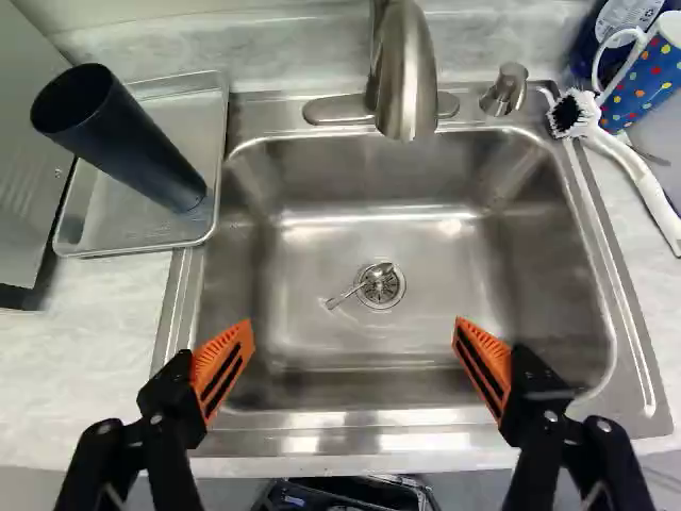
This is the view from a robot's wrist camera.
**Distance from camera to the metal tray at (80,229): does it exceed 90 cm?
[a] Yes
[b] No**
b

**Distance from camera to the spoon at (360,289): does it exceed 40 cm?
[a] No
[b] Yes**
b

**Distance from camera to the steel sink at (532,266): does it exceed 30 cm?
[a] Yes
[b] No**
a

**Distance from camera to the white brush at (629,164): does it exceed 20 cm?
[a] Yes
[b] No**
a

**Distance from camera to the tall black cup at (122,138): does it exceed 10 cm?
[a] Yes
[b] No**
a

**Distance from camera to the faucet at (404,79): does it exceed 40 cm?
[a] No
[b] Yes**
a

